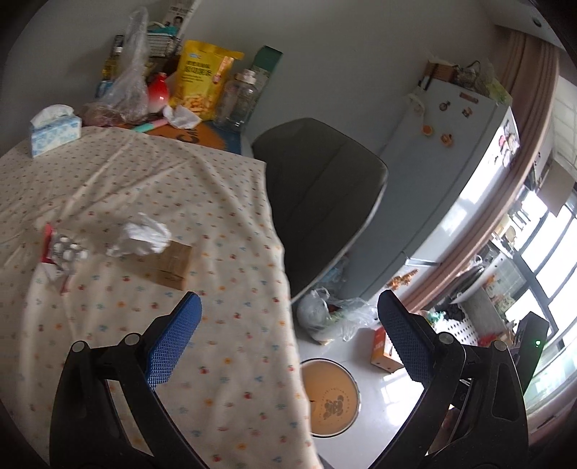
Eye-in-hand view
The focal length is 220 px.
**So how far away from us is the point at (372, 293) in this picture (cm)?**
Depth: 103.9 cm.

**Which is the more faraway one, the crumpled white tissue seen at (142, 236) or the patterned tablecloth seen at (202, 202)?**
The patterned tablecloth is farther.

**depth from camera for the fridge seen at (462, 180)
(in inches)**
I'd estimate 26.8 in.

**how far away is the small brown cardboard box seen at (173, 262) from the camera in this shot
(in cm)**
The depth is 20.7 cm.

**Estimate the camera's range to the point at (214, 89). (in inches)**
About 24.3 in.

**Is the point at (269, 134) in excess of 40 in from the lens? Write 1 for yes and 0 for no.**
0

